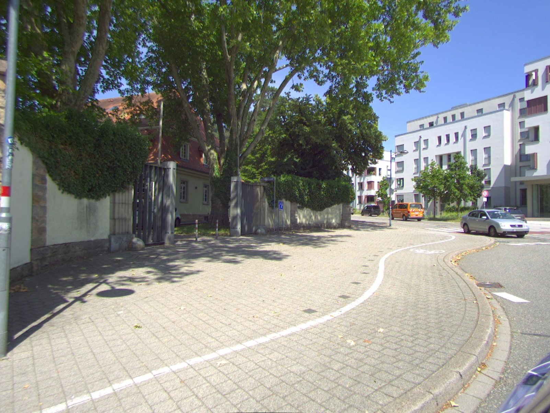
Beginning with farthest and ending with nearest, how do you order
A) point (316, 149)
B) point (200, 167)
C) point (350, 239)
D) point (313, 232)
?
point (200, 167)
point (316, 149)
point (313, 232)
point (350, 239)

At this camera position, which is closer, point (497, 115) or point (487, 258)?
point (487, 258)

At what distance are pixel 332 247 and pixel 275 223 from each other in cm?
941

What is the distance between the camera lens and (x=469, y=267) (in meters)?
8.69

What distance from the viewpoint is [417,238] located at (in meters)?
16.0

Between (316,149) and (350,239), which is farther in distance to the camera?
(316,149)

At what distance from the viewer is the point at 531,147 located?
37.6 m

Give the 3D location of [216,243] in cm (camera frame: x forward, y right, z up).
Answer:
(1319, -228, -138)

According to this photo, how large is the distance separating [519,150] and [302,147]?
3515cm

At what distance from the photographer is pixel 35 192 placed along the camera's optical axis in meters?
6.77

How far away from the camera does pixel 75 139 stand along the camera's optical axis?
8.16m

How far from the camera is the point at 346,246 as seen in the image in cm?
1237

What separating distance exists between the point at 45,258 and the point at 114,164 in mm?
3352

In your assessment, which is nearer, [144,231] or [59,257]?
[59,257]

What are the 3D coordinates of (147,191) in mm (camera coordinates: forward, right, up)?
(11652, -4421, 501)

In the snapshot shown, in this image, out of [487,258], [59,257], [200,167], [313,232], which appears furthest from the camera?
[200,167]

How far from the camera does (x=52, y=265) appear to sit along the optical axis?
7.44 metres

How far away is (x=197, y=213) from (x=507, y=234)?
2429 cm

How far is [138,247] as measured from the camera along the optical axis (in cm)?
1034

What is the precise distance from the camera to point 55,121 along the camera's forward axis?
24.7 ft

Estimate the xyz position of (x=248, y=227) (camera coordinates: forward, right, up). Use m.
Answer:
(18.92, -1.47, -1.13)

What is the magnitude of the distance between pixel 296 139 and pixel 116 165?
63.8 feet

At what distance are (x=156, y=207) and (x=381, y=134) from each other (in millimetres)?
21917
